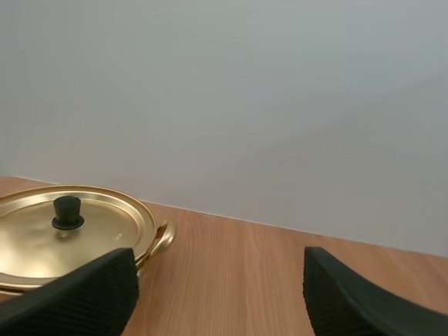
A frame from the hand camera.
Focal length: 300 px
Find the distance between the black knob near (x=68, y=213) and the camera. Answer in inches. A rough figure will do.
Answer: I'd estimate 10in.
